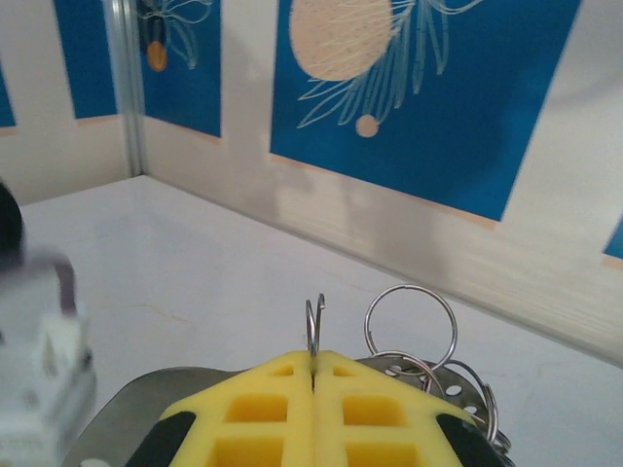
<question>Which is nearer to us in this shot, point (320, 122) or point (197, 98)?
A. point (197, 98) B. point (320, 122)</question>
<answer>B. point (320, 122)</answer>
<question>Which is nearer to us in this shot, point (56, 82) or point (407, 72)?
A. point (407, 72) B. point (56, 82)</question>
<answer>A. point (407, 72)</answer>
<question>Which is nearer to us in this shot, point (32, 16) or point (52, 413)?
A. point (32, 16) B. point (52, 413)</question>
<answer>B. point (52, 413)</answer>
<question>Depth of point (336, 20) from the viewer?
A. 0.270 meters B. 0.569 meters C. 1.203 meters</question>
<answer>B. 0.569 meters</answer>
